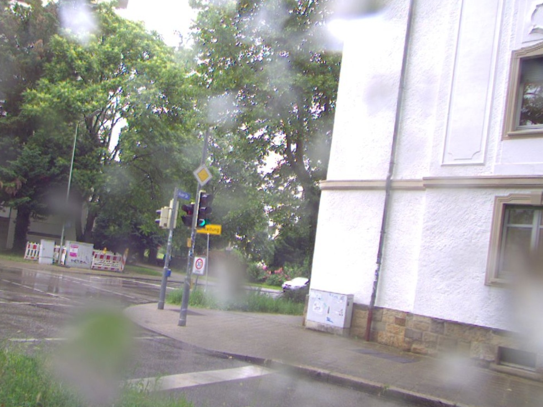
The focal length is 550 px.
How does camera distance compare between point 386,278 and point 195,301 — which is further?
point 195,301

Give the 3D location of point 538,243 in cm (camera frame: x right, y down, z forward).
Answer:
(529, 82, 1191)

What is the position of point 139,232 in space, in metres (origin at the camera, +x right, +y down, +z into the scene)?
(-12.04, 2.46, 48.57)

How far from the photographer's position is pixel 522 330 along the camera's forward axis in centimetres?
1160

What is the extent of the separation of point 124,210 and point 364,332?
30.4 metres

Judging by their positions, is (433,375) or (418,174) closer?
(433,375)

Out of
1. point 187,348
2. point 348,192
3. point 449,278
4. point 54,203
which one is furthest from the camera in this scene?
point 54,203

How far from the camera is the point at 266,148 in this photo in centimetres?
2181

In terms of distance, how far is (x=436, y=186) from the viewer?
13141 millimetres

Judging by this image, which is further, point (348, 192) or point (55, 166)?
point (55, 166)

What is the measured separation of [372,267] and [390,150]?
2.83m

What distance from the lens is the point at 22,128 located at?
1291 inches

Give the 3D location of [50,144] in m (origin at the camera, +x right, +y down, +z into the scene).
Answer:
(-15.32, -3.98, 36.64)

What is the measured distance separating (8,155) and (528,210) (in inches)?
1207

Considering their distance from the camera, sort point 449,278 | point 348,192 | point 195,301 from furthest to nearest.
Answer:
point 195,301
point 348,192
point 449,278

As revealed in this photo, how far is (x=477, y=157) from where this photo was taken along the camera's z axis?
1276 centimetres

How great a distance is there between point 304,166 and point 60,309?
52.2ft

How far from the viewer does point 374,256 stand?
14171mm

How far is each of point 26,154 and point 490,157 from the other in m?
26.8

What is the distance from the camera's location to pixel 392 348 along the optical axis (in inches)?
520

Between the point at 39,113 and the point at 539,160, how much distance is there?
88.6 ft

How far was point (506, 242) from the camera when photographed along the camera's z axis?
40.4 ft

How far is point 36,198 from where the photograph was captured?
1285 inches
